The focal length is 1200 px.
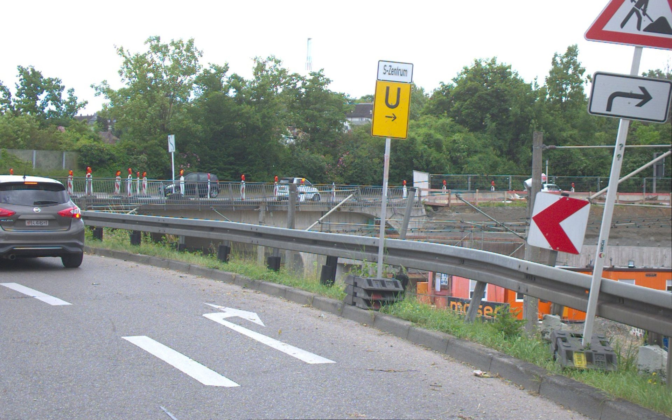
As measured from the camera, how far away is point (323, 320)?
1305 centimetres

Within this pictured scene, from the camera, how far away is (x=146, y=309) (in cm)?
1412

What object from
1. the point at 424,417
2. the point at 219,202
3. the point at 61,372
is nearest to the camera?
the point at 424,417

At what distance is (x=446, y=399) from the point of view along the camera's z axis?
8.52m

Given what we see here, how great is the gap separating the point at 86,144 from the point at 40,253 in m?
59.7

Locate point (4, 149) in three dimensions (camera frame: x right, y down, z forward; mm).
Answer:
(-20692, -3496, 75416)

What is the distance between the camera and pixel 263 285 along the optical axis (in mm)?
16301

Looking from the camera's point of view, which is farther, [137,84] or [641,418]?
[137,84]

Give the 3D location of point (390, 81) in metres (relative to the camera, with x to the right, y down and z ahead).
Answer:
(0.62, -1.35, 13.05)

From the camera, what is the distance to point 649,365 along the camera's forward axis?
1068 cm

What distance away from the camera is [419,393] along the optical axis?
8657mm

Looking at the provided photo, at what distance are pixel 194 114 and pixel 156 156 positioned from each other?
3.94 metres

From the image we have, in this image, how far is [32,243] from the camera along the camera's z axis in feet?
60.3

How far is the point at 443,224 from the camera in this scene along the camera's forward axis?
231ft

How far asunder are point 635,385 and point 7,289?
10484mm

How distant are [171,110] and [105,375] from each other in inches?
2809

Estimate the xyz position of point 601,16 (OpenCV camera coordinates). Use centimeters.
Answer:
(201, -141, 902)

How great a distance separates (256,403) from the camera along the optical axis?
8259 mm

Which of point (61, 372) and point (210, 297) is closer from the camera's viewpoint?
point (61, 372)

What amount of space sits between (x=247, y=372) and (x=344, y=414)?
1.80m

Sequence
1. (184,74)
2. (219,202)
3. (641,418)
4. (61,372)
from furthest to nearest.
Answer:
1. (184,74)
2. (219,202)
3. (61,372)
4. (641,418)

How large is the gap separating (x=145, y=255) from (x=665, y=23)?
14.2 meters

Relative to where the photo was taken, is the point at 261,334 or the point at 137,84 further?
the point at 137,84
